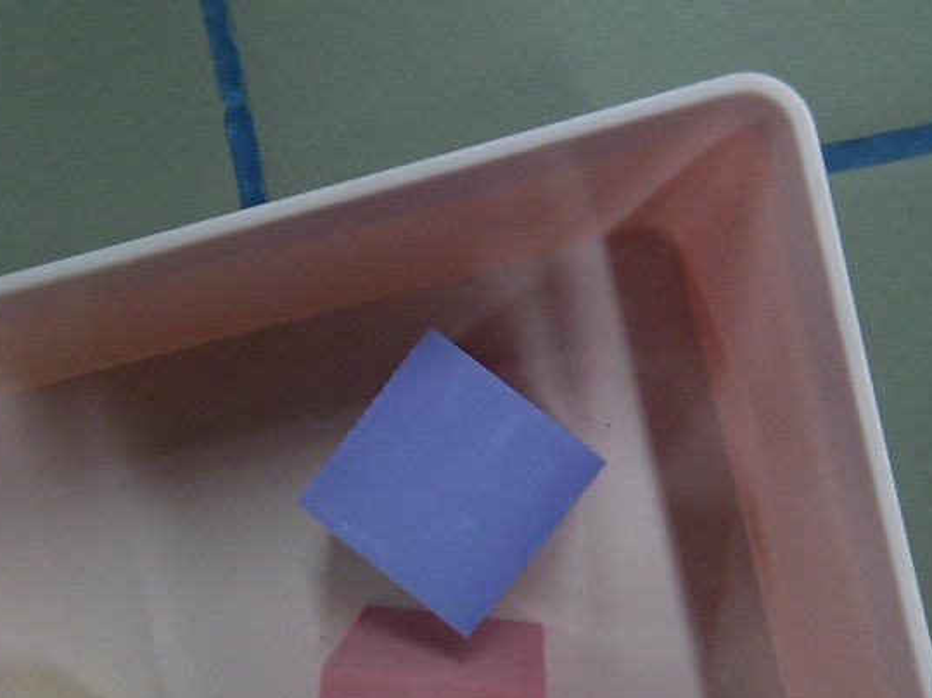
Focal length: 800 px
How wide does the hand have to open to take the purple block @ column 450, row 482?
60 millimeters

